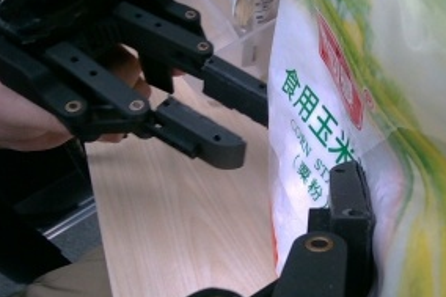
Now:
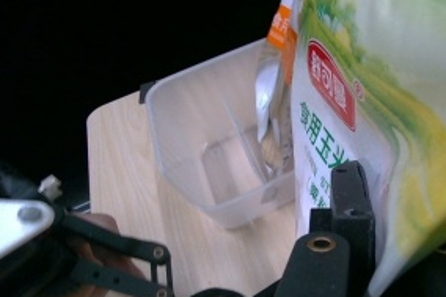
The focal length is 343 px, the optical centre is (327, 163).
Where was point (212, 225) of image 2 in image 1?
[199, 106]
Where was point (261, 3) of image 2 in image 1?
out of view
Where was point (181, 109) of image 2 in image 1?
hidden
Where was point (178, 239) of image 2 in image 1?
hidden
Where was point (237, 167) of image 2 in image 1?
hidden
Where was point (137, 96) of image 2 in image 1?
hidden
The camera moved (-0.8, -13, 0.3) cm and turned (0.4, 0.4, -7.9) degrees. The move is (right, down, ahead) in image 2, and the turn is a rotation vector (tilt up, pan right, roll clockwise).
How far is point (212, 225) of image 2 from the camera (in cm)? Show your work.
Match in image 1: (199, 106)
Lens distortion: small
Corrected for the turn = (199, 106) rotated by (-0.4, -0.4, 7.9) degrees = (205, 91)
Disparity in y = 91 - 225 = -134 px
Pixels from centre = 91 - 163 = -72 px
Depth = (focal length * move down - pixels from centre * move ahead) / disparity = (343 * (-13) - (-72) * 0.3) / (-134) = (-4459 - (-21.6)) / (-134) = -4437.4 / (-134) = 33.1 cm
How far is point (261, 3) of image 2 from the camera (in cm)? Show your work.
Match in image 1: out of view, so can't triangulate
Depth by eye ≈ 93.5 cm
